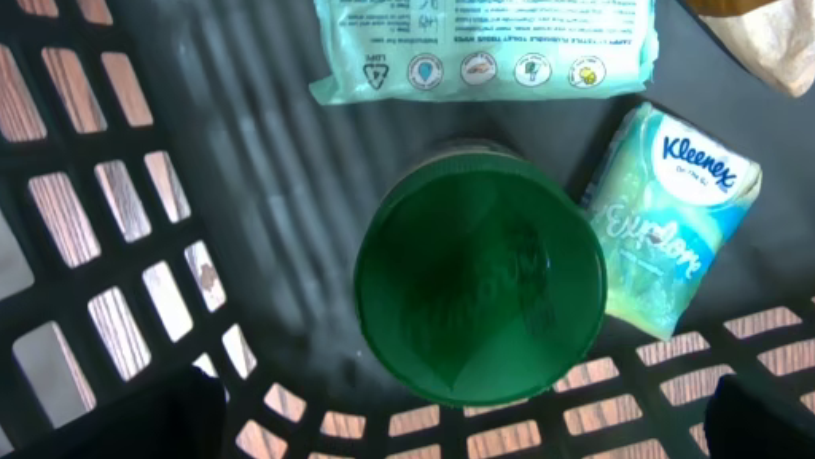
**Question:** To centre the basket at pixel (164, 192) in the photo, should the camera be panned left or right?
(a) right (b) left
**Answer:** (b) left

**Question:** To set a sponge in the same half of the image as the part of the basket at pixel (164, 192), should the robot put it in the left or right half?
(a) right (b) left
**Answer:** (b) left

